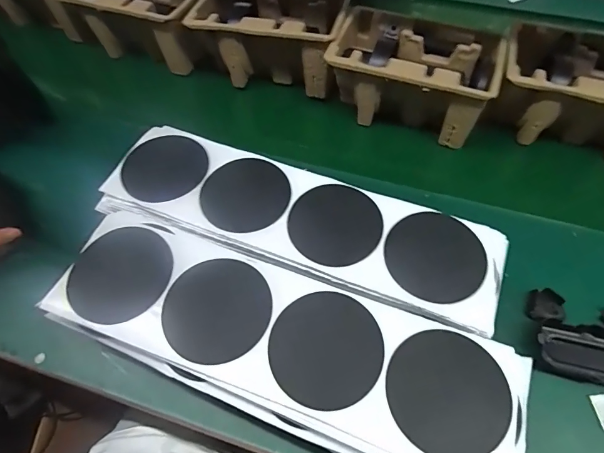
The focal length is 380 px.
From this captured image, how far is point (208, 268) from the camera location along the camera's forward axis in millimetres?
362

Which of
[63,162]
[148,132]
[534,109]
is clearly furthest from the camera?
[63,162]

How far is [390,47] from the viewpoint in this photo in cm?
51.6

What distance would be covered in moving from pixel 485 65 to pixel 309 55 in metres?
0.244

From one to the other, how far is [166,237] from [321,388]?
0.676 ft

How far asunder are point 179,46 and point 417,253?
500 millimetres

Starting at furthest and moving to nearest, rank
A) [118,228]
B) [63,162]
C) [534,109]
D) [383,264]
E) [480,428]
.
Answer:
[63,162] → [534,109] → [118,228] → [383,264] → [480,428]

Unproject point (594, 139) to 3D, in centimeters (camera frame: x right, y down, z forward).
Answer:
(42.6, -12.7, 54.6)

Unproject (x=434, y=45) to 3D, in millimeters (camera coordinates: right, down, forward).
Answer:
(195, -267, 559)

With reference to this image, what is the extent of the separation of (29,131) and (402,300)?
1.877 ft

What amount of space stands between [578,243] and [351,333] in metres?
0.333

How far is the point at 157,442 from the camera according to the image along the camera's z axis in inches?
18.28

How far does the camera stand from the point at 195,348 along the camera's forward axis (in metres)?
0.320

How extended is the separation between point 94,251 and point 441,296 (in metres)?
0.335

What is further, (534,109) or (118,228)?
(534,109)

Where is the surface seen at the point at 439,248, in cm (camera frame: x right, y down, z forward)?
(13.3, 2.1, 36.7)

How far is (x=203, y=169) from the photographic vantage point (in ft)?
1.396

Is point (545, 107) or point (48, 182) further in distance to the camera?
point (48, 182)

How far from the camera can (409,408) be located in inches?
11.64

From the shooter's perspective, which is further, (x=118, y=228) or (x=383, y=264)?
(x=118, y=228)

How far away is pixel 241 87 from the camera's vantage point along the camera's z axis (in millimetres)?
650

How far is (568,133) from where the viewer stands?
552 millimetres

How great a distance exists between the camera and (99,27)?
0.642m
